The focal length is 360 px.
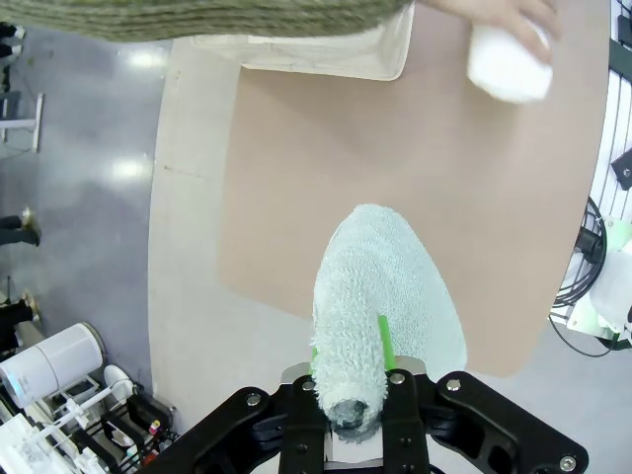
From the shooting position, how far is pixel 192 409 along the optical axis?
2.159 m

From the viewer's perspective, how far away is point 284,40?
0.380 m

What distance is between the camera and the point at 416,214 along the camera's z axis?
1.712ft

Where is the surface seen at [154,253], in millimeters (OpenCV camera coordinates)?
(-913, 74, 1920)

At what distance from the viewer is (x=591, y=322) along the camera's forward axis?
1.811ft

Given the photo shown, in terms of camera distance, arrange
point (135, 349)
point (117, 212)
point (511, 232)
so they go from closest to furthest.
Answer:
point (511, 232), point (117, 212), point (135, 349)

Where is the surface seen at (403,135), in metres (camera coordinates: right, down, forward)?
(0.132, -0.155, 0.503)

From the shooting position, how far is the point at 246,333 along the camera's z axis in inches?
70.48

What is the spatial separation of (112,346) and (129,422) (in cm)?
60.7

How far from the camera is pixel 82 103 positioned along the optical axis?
197.4 cm

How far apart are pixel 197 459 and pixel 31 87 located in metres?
3.544

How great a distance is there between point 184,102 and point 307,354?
139.9 cm

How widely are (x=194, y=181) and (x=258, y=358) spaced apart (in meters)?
0.976

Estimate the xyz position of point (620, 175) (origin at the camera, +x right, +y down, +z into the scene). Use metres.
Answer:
(0.577, -0.122, 0.485)

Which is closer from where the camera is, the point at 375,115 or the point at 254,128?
the point at 375,115

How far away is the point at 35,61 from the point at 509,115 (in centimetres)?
349.2

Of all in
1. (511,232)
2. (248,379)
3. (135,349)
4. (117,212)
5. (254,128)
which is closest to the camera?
(511,232)

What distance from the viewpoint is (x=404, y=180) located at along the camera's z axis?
51.7 centimetres

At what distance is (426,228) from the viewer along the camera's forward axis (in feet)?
1.709

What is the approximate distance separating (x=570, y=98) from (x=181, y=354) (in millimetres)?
2225

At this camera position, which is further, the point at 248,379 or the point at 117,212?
the point at 117,212

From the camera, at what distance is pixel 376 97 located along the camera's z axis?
1.647 feet

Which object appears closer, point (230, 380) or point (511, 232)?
point (511, 232)
